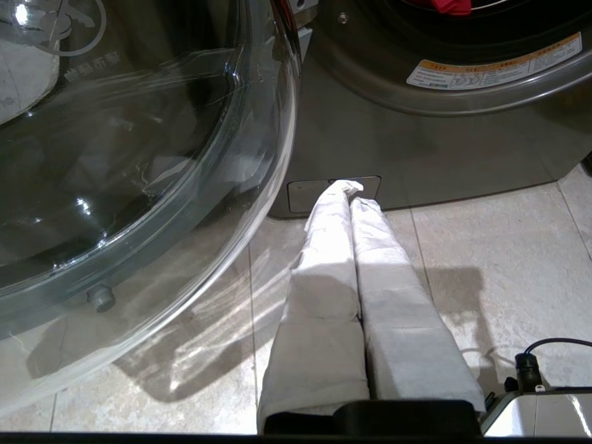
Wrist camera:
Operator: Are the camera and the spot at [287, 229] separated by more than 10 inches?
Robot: yes
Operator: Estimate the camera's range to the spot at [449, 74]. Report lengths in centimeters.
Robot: Around 55.1 centimeters.
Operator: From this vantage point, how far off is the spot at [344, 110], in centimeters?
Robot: The camera is 54.8 centimeters from the spot at [344, 110].
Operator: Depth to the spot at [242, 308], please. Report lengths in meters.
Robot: Close to 0.758 meters.
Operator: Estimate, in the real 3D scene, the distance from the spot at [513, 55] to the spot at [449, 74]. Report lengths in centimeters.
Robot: Roughly 9.0 centimeters in a straight line.
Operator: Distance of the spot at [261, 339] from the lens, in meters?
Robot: 0.730 meters from the camera.
